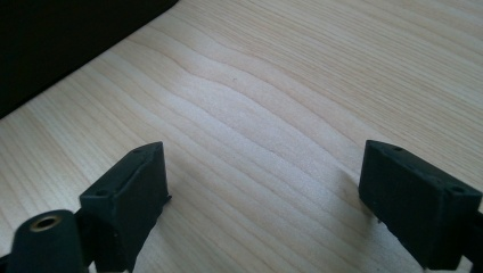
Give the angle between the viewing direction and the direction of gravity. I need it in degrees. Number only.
29

